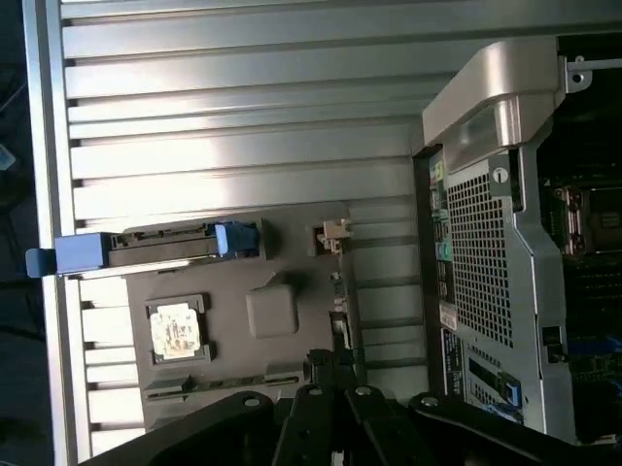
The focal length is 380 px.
**Question:** I need the actual distance from the surface at (200, 399) to the surface at (25, 187), not the on-screen one. Roughly is fine.
**Answer:** 121cm

**Question:** The surface at (170, 191) — depth? Roughly is fine.
**Answer:** 37cm

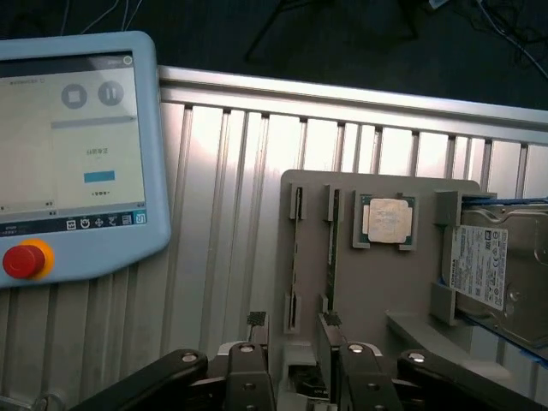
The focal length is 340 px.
**Question:** I need the actual distance from the surface at (431, 54) to the surface at (227, 161), not the on-screen one. Roughly is fine.
**Answer:** 118cm

**Question:** The surface at (81, 151) — depth? Roughly is fine.
**Answer:** 31cm

